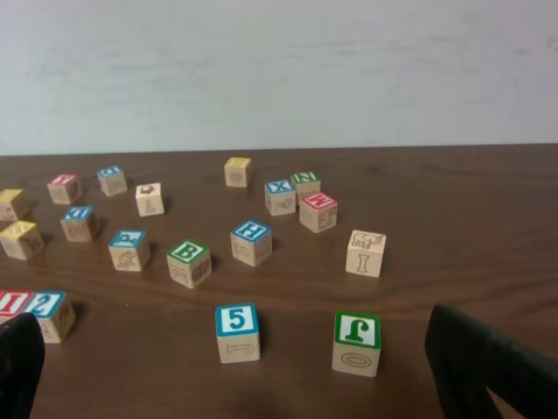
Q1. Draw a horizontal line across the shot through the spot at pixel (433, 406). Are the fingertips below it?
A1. no

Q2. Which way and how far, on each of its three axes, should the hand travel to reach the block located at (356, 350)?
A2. right: 8.6 cm, down: 12.2 cm, forward: 11.9 cm

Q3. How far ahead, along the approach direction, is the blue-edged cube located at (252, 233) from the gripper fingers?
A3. 25.5 cm

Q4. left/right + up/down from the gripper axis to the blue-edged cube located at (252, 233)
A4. right: 2.3 cm, down: 10.5 cm

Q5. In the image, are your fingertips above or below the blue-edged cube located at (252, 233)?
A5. below

